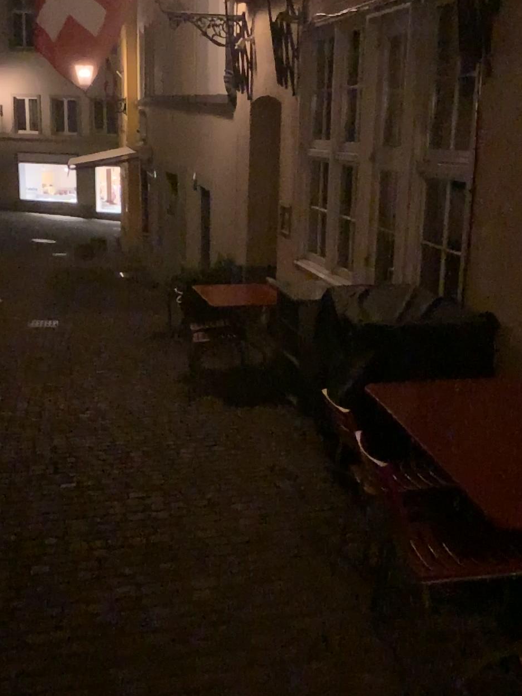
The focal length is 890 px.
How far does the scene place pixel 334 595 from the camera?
11.7ft

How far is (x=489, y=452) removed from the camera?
3.07 metres

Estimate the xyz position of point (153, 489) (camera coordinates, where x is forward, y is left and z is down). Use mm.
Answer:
(4837, 578, 766)

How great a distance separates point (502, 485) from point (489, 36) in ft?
8.53

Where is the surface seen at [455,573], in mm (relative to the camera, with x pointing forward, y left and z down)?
(2733, -592, 686)

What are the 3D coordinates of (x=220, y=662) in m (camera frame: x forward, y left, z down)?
(3.05, 0.14, 1.06)

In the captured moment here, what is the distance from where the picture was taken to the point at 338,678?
2.94 metres

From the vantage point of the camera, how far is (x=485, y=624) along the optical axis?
330 cm

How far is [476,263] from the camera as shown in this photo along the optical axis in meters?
4.77

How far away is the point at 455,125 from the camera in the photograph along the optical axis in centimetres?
487

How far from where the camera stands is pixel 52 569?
12.5ft

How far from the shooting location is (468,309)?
4.86 metres

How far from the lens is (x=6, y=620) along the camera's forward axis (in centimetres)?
338
